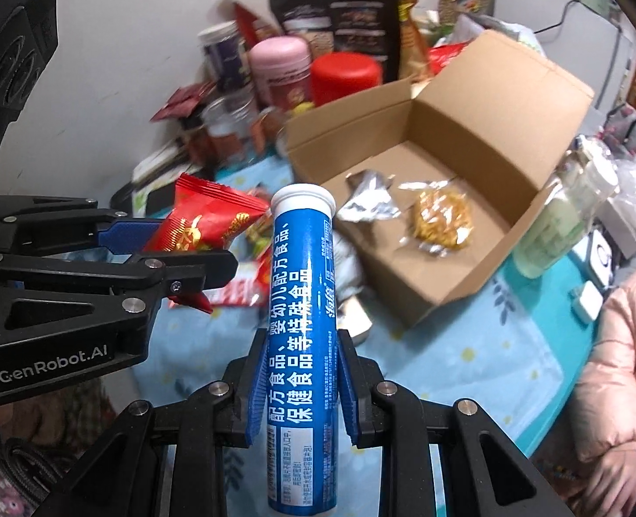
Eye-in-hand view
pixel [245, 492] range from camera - 7.8 inches
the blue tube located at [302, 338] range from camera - 3.8 inches
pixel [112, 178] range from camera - 17.6 inches
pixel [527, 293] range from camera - 11.3 inches
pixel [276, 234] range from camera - 4.8 inches
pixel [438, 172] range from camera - 15.0 inches
